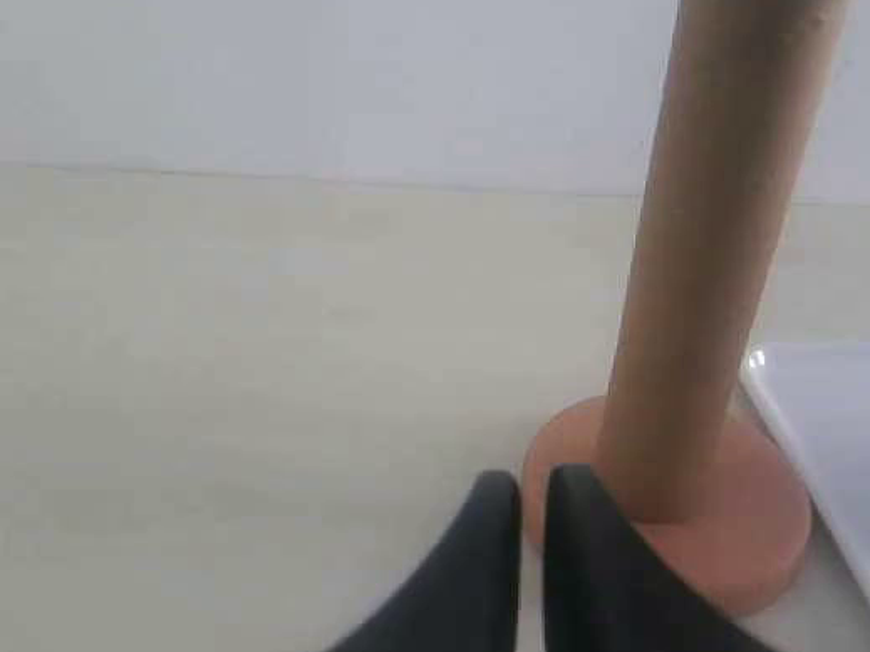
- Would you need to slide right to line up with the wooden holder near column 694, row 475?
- yes
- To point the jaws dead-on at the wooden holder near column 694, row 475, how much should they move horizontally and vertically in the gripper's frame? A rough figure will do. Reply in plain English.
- Shift 3 inches right and 4 inches down.
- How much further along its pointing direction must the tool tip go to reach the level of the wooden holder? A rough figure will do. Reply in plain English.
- 8 inches.
